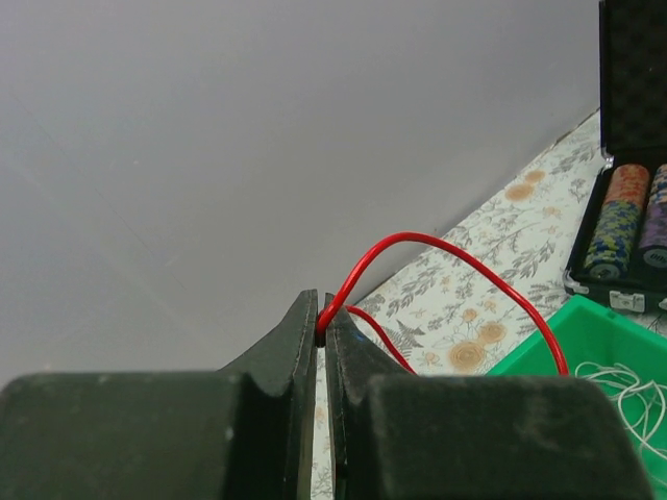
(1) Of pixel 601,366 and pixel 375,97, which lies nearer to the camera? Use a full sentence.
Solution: Of pixel 601,366 and pixel 375,97, the lower depth value goes to pixel 601,366.
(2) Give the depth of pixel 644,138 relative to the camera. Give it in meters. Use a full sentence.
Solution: The depth of pixel 644,138 is 0.497m.
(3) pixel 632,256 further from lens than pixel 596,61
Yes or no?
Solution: no
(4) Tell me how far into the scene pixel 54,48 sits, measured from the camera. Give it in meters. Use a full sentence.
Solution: The camera sees pixel 54,48 at a depth of 0.342m.
